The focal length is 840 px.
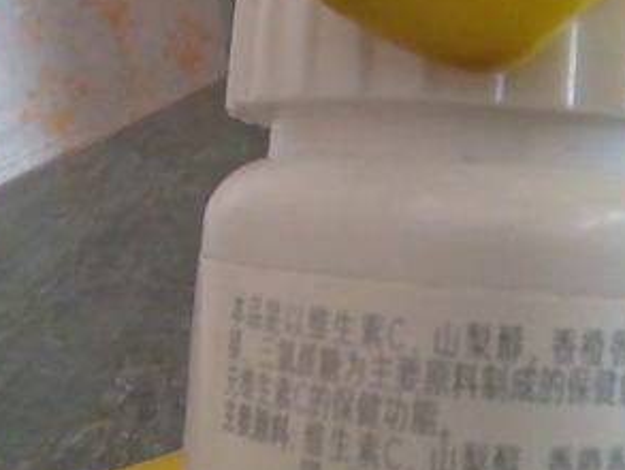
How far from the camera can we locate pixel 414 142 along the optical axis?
0.178 ft

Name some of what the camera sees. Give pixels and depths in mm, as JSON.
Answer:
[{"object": "white bottle", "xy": [472, 349], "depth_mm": 50}]

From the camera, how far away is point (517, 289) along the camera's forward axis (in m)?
0.050

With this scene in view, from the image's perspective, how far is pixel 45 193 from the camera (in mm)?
579

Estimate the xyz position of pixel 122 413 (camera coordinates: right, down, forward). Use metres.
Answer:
(-0.080, 0.076, 0.386)

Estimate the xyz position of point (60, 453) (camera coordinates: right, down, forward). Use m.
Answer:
(-0.100, 0.088, 0.368)

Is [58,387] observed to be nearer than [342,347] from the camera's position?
No

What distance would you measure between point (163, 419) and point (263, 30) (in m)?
0.336

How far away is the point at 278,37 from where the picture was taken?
59mm

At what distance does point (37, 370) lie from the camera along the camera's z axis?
41.8 centimetres

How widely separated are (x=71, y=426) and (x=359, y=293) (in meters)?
0.355

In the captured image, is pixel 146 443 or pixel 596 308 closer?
pixel 596 308

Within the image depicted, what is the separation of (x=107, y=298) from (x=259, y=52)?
0.419 metres

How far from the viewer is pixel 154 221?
0.534m

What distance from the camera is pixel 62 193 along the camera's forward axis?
0.577 m

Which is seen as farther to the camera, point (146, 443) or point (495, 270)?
point (146, 443)

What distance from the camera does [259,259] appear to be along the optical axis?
55 mm

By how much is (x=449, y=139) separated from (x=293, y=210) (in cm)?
1.1
